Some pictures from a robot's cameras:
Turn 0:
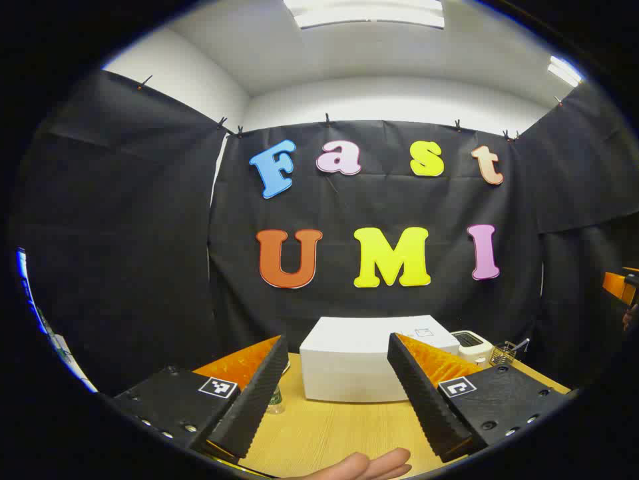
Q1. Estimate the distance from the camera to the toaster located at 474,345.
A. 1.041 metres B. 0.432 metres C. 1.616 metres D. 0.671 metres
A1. B

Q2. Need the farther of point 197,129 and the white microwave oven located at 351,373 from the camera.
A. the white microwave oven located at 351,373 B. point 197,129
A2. B

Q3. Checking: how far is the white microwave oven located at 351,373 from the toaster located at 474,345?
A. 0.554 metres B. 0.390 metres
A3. B

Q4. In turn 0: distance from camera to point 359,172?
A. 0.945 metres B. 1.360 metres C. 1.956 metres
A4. A

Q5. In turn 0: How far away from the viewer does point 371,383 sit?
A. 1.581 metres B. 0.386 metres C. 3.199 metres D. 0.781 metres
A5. B

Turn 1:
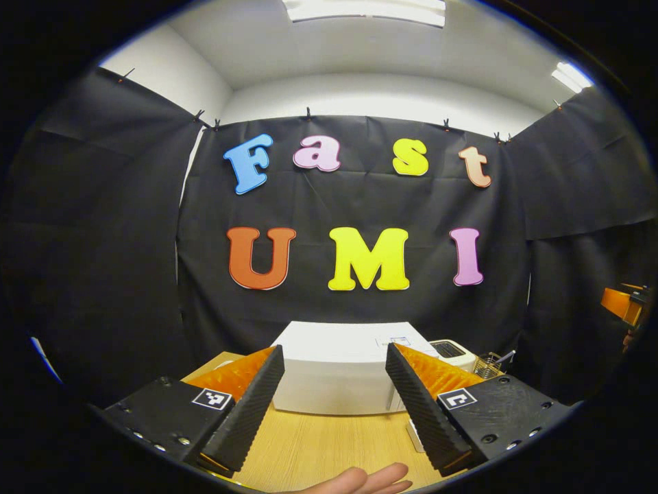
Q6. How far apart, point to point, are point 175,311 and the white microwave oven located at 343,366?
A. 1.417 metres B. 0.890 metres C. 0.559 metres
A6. B

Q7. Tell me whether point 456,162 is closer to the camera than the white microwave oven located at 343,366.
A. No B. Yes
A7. A

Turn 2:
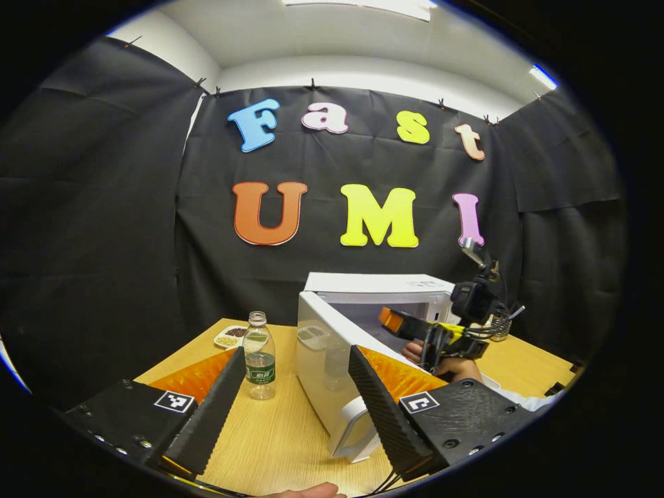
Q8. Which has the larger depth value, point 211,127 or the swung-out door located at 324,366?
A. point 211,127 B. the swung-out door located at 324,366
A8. A

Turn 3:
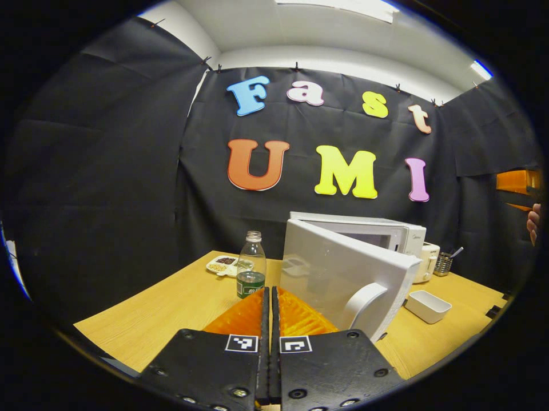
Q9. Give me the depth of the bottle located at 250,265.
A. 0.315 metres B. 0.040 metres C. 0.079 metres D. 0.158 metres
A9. A

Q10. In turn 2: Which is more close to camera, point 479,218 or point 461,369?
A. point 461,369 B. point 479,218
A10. A

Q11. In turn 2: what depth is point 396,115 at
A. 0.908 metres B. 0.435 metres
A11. A

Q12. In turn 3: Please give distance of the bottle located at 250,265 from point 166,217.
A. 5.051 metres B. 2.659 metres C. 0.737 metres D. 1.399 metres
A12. C

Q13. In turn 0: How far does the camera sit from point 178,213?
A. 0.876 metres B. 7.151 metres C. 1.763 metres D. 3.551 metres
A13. A

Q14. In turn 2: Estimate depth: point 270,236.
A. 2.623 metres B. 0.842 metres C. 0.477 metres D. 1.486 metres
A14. B

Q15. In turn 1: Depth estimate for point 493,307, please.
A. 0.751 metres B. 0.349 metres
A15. A

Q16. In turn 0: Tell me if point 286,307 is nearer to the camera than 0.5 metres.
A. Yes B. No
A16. B

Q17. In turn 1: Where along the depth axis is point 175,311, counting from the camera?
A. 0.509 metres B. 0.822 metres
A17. B

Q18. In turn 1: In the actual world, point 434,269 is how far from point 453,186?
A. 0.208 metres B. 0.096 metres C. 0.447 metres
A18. C

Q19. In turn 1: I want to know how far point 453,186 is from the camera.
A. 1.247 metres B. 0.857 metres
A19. B

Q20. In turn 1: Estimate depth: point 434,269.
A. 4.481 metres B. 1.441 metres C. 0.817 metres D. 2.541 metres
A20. C

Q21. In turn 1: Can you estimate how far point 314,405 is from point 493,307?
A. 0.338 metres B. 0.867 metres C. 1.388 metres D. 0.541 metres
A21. B

